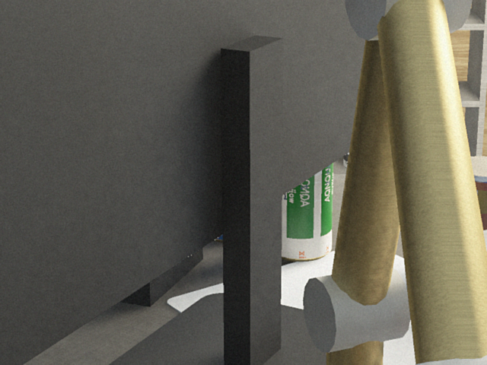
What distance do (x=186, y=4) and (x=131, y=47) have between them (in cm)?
7.4

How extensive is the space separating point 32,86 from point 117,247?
153 mm

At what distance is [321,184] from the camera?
3.855ft

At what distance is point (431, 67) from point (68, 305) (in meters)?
0.28

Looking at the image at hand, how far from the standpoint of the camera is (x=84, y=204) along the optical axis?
29.42 inches

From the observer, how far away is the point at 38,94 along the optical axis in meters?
0.69

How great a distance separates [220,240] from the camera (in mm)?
1252

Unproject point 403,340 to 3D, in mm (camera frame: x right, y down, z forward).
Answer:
(142, 140, 1029)

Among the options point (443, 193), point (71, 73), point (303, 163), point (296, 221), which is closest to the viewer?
point (443, 193)

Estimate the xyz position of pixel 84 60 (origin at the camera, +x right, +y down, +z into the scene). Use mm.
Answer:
(-100, -76, 724)

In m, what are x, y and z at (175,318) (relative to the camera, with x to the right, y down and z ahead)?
(-0.062, 0.123, 1.050)

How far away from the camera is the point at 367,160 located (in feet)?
2.50

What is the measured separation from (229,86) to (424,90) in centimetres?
26.5

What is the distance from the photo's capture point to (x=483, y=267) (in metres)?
0.57

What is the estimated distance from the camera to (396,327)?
0.83m

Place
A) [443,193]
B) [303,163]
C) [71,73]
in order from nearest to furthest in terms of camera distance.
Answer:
[443,193]
[71,73]
[303,163]

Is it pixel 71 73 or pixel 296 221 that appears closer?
pixel 71 73

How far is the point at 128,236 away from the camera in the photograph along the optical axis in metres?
0.80

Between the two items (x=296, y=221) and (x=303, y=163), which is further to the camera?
(x=296, y=221)

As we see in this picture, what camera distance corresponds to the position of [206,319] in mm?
1047

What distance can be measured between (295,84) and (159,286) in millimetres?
251

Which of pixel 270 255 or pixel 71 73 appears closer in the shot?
pixel 71 73

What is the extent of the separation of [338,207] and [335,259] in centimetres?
316.6
